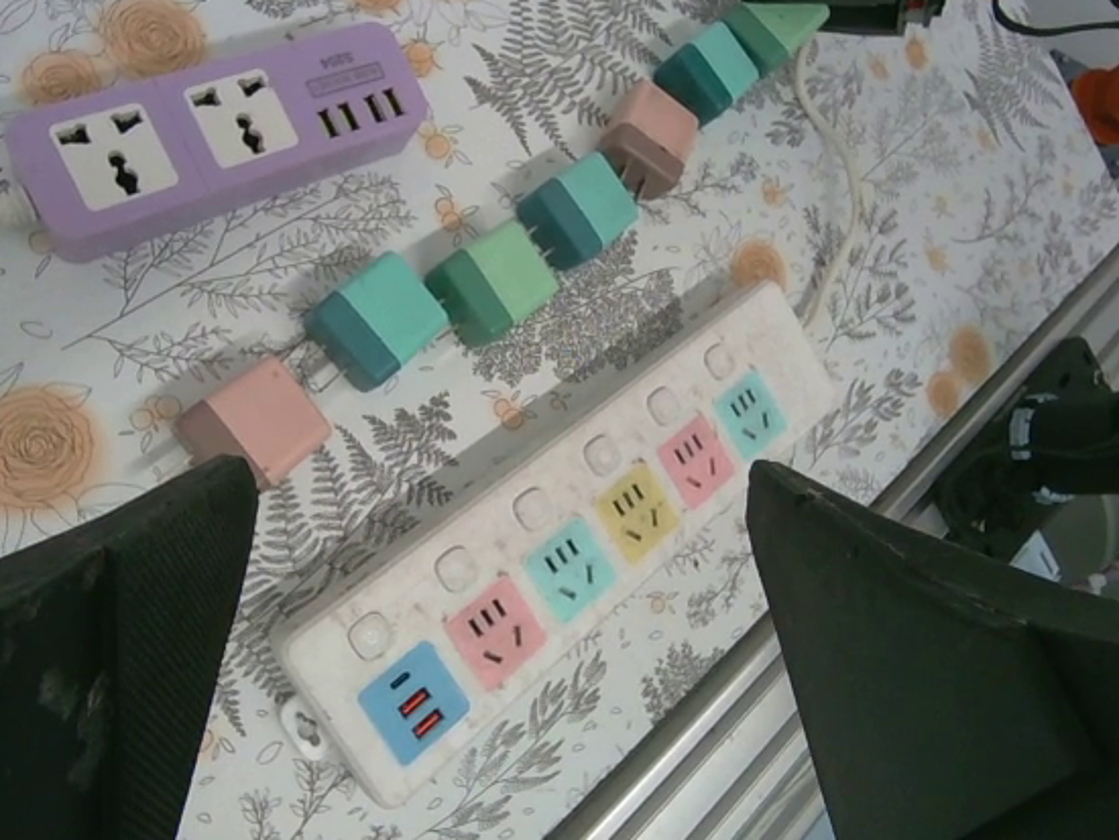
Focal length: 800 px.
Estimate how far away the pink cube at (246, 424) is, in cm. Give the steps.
Real size ≈ 4.0 cm
Opposite edges: (219, 388), (285, 474)
Size in pixels = √((285 - 219)² + (474 - 388)²) = 108 px
Depth = focal length · real size / size in pixels = 800 · 4.0 / 108 = 29.6 cm
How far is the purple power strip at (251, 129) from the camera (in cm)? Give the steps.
Real size ≈ 15.7 cm
Opposite edges: (28, 194), (415, 83)
Size in pixels = √((415 - 28)² + (194 - 83)²) = 403 px
Depth = focal length · real size / size in pixels = 800 · 15.7 / 403 = 31.2 cm
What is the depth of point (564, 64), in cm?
41.6
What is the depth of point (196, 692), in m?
0.121
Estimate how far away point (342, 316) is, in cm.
31.8
